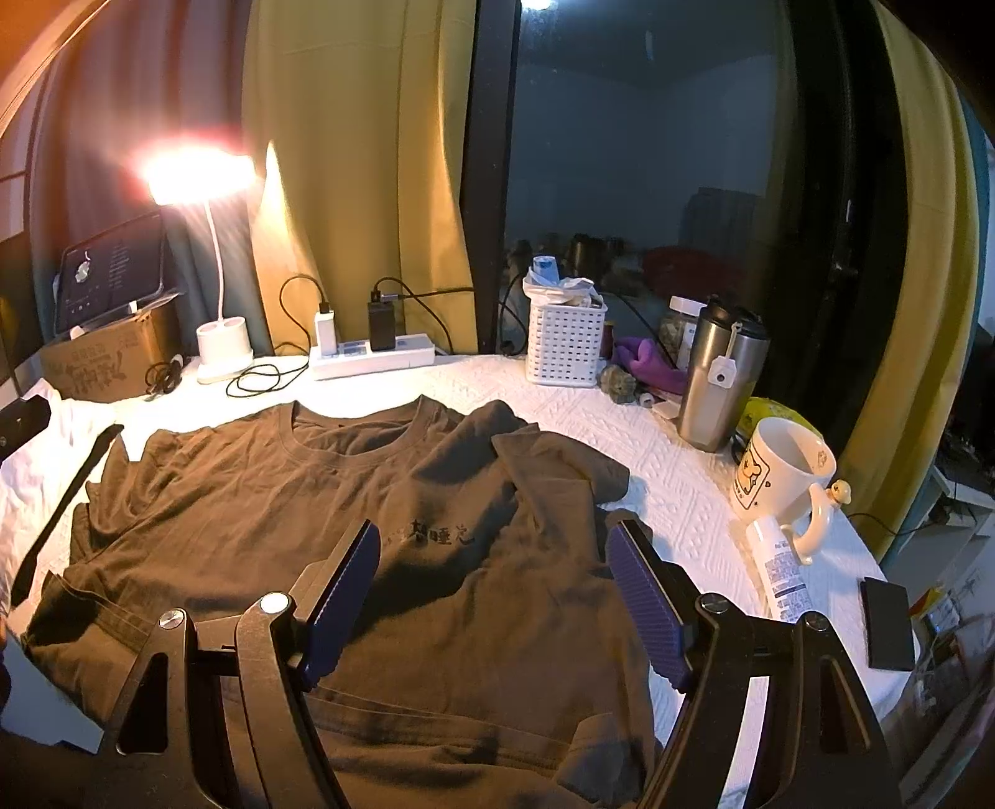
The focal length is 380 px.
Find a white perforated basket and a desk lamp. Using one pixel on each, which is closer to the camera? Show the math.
White perforated basket: at (564, 335), depth ≈ 48.1 cm
Desk lamp: at (219, 170), depth ≈ 31.8 cm
Comparison: 31.8 < 48.1
Closer to the camera: desk lamp
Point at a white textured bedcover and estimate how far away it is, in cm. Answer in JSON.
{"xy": [678, 484], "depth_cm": 35.5}
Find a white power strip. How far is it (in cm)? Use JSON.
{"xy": [412, 352], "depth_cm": 54.4}
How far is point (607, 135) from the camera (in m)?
0.49
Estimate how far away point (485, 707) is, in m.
0.18
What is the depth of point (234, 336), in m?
0.51
